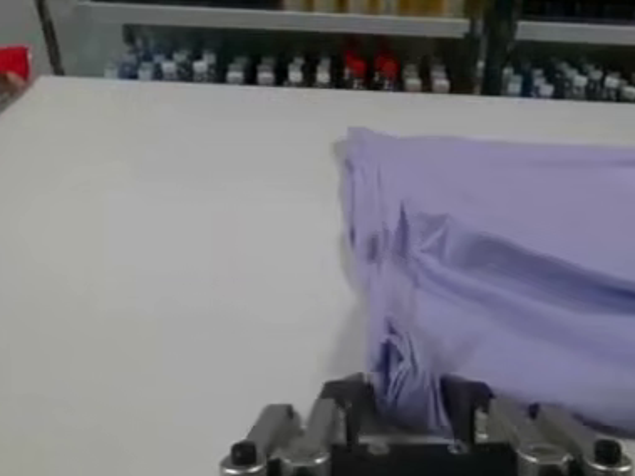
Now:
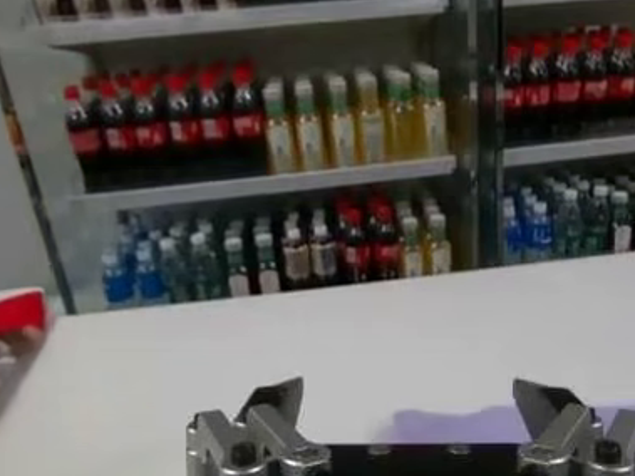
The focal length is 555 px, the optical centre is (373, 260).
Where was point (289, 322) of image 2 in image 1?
[254, 107]
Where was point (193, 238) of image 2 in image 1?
[196, 66]
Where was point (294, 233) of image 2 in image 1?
[296, 77]
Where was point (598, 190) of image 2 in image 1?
[609, 81]
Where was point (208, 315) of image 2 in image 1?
[181, 93]
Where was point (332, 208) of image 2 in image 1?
[339, 60]
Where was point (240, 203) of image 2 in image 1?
[247, 39]
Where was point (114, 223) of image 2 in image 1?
[119, 41]
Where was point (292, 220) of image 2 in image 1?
[297, 64]
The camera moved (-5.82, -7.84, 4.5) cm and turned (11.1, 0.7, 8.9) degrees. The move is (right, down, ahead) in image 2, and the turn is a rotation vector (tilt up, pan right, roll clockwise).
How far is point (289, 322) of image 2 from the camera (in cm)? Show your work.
Same point in image 1: (254, 107)
Lens distortion: small
Without the rotation = (254, 107) rotated by (-11.1, -0.7, -8.9) degrees = (237, 237)
Disparity in y = 237 - 322 = -85 px
Pixels from centre = 237 - 260 = -23 px
Depth = (focal length × move down - pixels from centre × move ahead) / disparity = (555 × (-7.84) - (-23) × 4.5) / (-85) = (-4351.2 - (-103.5)) / (-85) = -4247.7 / (-85) = 50.0 cm
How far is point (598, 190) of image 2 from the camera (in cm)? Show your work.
Same point in image 1: (609, 81)
Lens distortion: small
Without the rotation = (609, 81) rotated by (-11.1, -0.7, -8.9) degrees = (569, 163)
Disparity in x = 569 - 598 = -29 px
Pixels from centre = 569 - 373 = 196 px
Depth = (focal length × move right - pixels from centre × move ahead) / disparity = (555 × (-5.82) - 196 × 4.5) / (-29) = (-3230.1 - 882) / (-29) = -4112.1 / (-29) = 141.8 cm
